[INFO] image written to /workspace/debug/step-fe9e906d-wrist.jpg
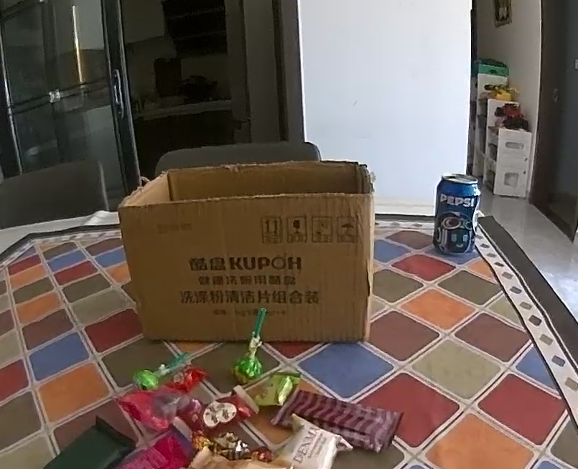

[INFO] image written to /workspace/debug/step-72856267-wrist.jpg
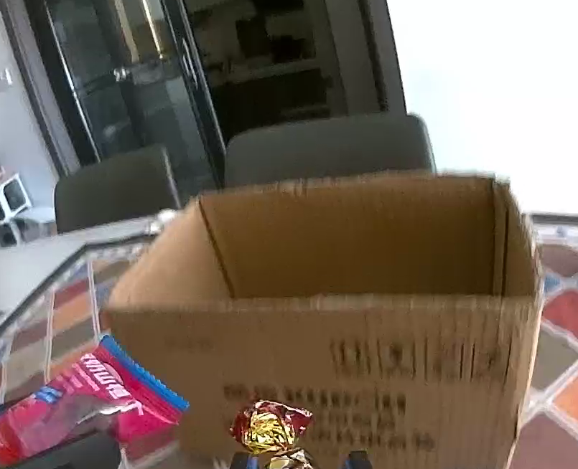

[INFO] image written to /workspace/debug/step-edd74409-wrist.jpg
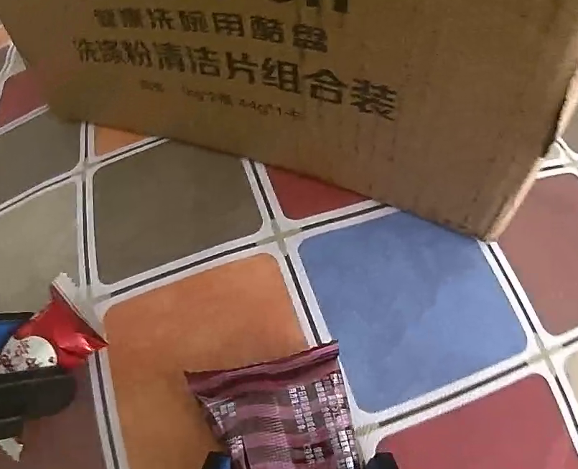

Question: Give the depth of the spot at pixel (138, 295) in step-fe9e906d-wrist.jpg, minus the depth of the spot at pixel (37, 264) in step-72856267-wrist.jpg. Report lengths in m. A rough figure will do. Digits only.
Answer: -0.42

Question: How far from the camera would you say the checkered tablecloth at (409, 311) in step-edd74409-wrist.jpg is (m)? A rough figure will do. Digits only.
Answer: 0.15

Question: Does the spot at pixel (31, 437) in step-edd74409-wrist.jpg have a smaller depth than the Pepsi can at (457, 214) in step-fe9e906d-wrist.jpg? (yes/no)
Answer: yes

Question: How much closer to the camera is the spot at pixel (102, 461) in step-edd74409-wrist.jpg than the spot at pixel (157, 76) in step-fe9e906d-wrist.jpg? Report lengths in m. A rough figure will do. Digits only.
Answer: 3.52

